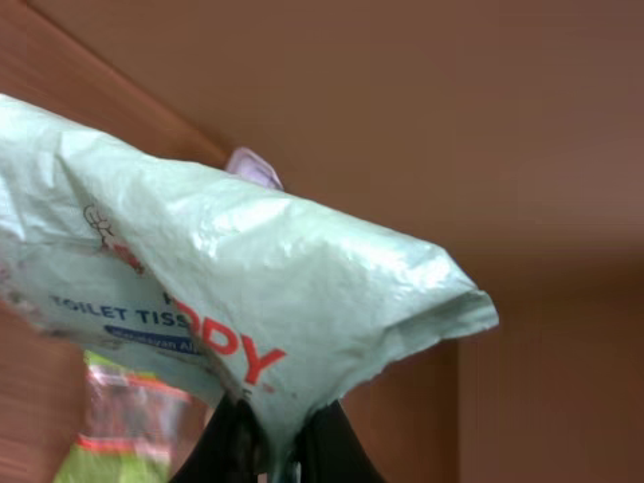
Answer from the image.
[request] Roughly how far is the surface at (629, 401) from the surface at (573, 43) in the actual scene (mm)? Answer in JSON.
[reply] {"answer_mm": 721}
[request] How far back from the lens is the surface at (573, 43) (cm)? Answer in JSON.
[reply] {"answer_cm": 48.8}
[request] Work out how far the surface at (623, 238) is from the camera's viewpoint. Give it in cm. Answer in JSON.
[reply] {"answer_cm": 76.0}
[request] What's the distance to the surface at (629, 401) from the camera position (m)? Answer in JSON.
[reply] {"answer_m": 0.875}
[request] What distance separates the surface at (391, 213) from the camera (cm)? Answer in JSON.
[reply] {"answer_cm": 81.3}
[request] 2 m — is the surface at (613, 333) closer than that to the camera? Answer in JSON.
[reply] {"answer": true}
